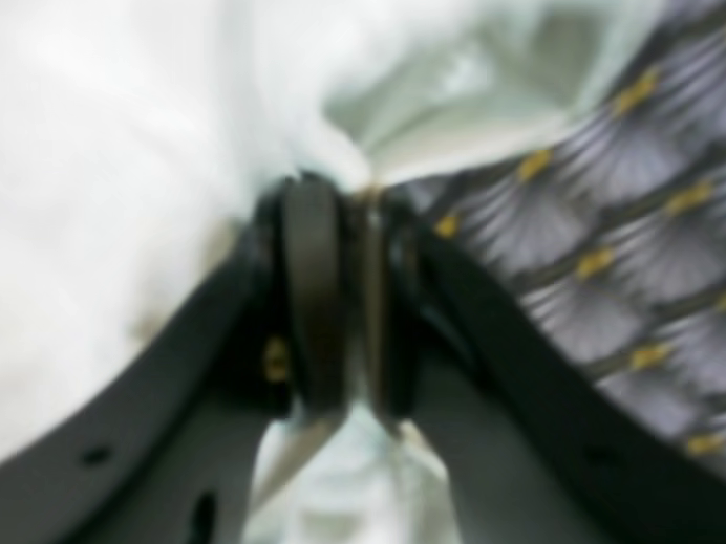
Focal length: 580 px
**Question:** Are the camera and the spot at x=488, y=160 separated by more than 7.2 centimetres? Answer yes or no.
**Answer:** yes

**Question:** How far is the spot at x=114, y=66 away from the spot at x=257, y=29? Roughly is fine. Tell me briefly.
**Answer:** The distance is about 3 centimetres.

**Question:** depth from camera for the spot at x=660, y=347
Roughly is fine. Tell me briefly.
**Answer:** It's 15 centimetres away.

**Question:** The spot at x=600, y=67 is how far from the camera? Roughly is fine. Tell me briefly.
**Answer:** 13 centimetres.

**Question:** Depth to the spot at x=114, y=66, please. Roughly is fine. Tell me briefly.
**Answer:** That's 12 centimetres.

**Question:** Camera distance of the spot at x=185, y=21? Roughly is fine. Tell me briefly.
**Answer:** Looks like 12 centimetres.

